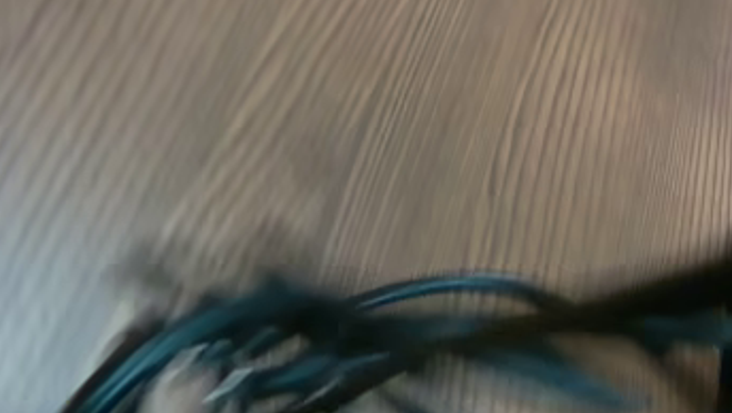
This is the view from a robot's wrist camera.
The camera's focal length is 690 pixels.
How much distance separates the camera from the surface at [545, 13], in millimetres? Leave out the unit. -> 532
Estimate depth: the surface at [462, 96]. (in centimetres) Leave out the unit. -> 47.2
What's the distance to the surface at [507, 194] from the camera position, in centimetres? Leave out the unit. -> 45.8
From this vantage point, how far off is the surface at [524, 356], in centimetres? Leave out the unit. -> 41.9
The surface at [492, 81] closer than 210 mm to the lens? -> No
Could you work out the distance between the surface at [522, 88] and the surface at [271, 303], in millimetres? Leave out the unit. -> 245
